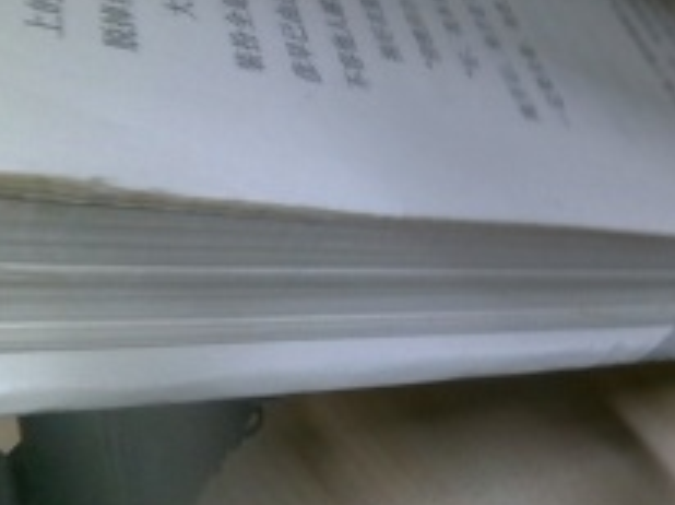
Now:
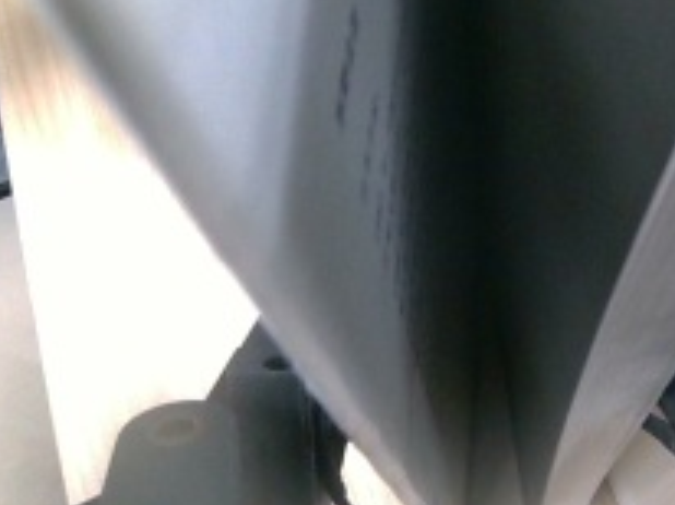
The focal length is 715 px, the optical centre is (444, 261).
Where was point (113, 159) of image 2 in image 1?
out of view
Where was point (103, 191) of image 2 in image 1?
out of view
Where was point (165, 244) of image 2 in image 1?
out of view
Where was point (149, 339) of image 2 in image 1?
out of view
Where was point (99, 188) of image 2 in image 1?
out of view
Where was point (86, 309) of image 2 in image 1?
out of view
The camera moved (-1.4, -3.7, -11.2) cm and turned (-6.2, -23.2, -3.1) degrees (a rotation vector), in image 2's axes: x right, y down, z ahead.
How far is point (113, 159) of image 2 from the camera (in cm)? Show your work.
Match in image 1: out of view, so can't triangulate
Depth by eye ≈ 29.7 cm
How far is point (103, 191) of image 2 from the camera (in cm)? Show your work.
Match in image 1: out of view, so can't triangulate
Depth by eye ≈ 28.9 cm
